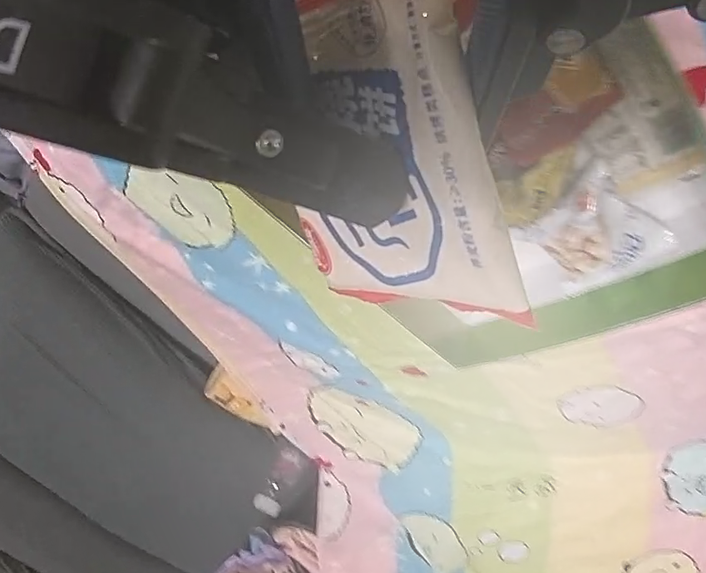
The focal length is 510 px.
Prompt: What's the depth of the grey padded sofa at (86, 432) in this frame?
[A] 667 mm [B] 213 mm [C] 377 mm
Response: A

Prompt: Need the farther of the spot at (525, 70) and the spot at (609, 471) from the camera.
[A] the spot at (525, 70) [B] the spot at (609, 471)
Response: B

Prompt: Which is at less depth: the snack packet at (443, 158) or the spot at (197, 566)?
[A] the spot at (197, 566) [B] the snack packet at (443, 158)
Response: B

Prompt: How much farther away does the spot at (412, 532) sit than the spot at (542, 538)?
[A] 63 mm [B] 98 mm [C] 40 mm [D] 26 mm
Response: B

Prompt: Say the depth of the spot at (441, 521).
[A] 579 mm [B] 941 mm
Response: A

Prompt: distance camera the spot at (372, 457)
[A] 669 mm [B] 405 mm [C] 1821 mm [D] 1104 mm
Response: A

